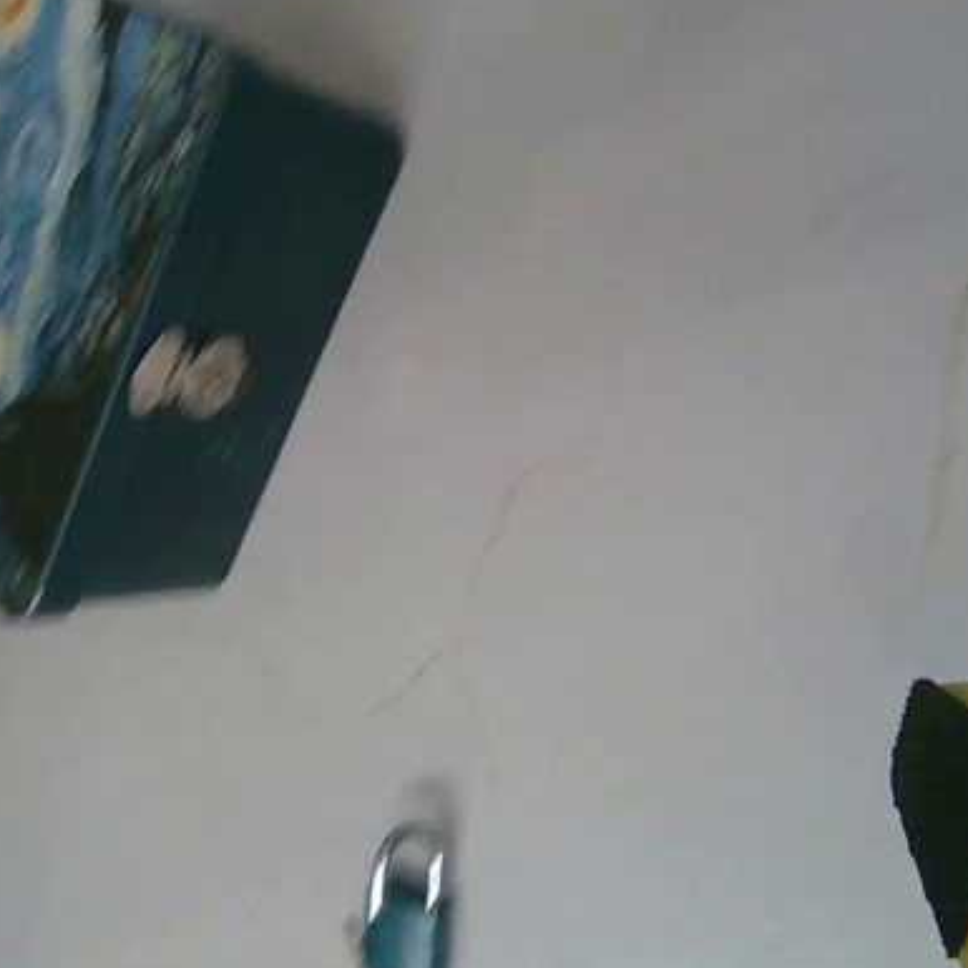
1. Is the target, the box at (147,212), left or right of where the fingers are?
The answer is left.
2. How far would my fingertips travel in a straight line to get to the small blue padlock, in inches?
Looks like 8.4 inches.
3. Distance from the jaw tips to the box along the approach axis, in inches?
6.9 inches in the pointing direction.
